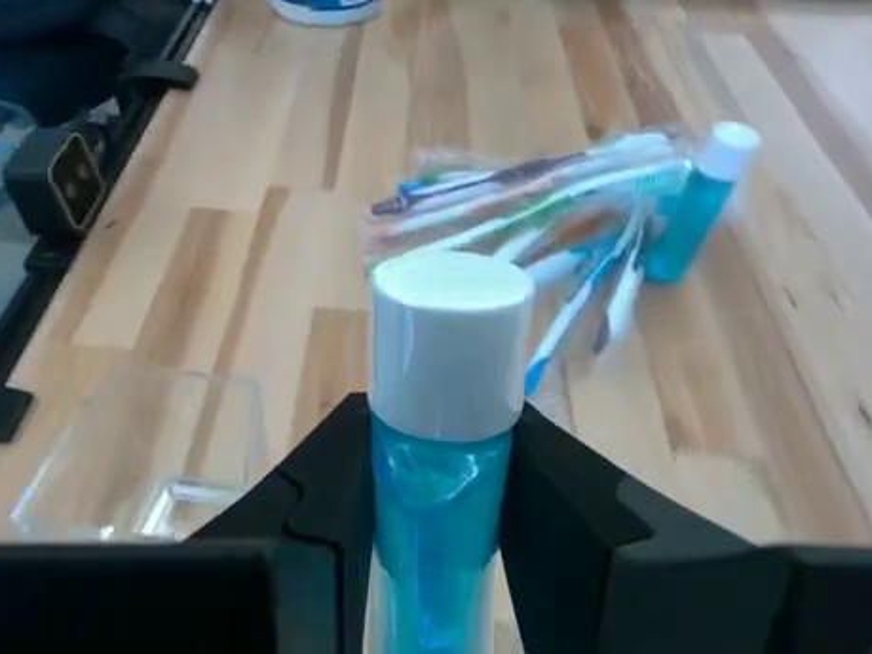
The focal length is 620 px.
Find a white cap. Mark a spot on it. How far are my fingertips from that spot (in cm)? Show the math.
Where the fingertips would meet: at (433, 421), depth ≈ 10.9 cm
White cap: at (451, 331), depth ≈ 7.9 cm
Forward = object depth − fingertip depth = 7.9 − 10.9 = -3.0 cm
Right of the fingertips ≈ -0.1 cm
Down from the fingertips ≈ -1.7 cm
Total distance = √(forward² + right² + down²) = √((-3.0)² + (-0.1)² + (-1.7)²) = 3.4 cm
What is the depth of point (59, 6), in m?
1.108
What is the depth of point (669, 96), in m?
0.500
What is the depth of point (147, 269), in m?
0.351
